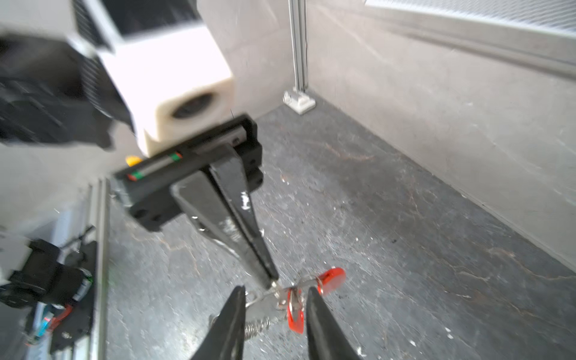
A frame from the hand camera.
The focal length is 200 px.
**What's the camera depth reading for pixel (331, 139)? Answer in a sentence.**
Pixel (331, 139) appears at a camera distance of 21.8 inches.

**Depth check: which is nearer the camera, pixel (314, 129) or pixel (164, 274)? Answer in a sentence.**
Comparing pixel (314, 129) with pixel (164, 274), the nearer to the camera is pixel (164, 274).

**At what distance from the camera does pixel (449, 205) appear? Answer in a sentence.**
From where the picture was taken, pixel (449, 205) is about 15.3 inches away.

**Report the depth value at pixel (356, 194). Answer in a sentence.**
The z-distance from the camera to pixel (356, 194) is 17.3 inches.

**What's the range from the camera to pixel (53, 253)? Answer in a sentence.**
Measured from the camera, pixel (53, 253) is 14.4 inches away.

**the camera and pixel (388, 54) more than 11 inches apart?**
yep

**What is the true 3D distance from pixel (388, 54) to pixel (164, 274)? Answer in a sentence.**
Between pixel (388, 54) and pixel (164, 274), the distance is 25.2 inches.

